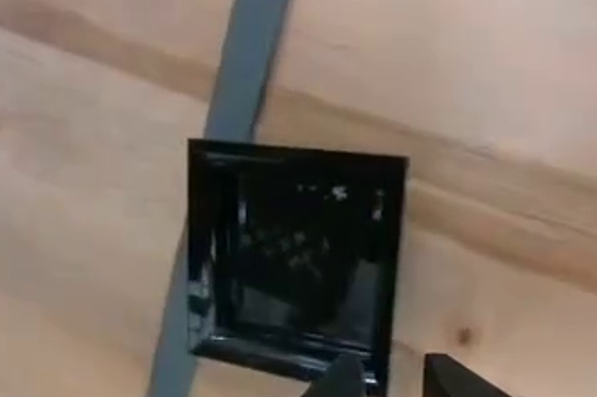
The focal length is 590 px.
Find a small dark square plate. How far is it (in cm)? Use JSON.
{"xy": [294, 207], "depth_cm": 16.2}
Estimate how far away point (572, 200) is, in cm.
13.9
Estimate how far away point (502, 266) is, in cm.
14.9
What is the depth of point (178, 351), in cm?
19.6
